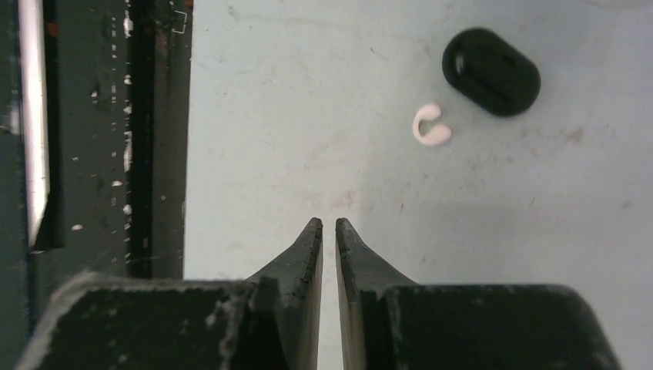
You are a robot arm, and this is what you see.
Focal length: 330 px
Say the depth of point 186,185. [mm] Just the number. 214
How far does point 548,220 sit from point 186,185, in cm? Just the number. 25.8
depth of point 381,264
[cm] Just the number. 9.2
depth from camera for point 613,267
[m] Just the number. 0.256
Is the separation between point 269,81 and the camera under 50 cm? yes
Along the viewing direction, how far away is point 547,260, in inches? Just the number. 9.8
